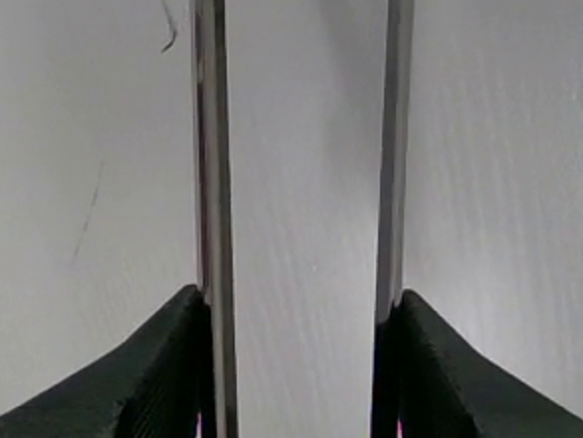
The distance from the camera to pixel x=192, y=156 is 0.237 m.
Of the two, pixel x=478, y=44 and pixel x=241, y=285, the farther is pixel x=241, y=285.
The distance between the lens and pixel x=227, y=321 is 0.251 m.
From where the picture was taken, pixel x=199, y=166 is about 0.238 m away.
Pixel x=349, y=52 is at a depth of 0.218 m.
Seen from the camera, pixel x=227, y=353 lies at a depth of 0.254 m.
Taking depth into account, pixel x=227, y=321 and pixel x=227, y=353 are 0.011 m apart.
